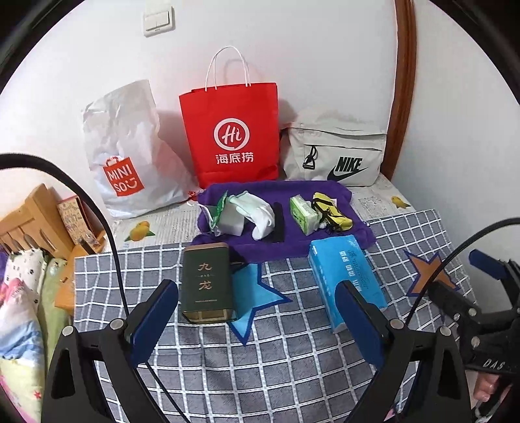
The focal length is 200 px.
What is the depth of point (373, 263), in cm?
35.3
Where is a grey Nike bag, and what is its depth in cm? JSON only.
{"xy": [335, 153], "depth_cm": 47.5}
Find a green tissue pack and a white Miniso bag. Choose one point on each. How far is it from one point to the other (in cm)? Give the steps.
Green tissue pack: at (304, 215), depth ≈ 38.7 cm
White Miniso bag: at (127, 153), depth ≈ 33.8 cm
Difference across the image ≈ 39.1 cm
Depth difference = 38.7 − 33.8 = 4.9 cm
Distance = √(difference across the image² + depth difference²) = √(39.1² + 4.9²) = 39.4 cm
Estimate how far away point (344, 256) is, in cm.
30.6
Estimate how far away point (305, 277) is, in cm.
34.9
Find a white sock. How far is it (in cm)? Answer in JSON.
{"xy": [260, 216], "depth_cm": 36.1}
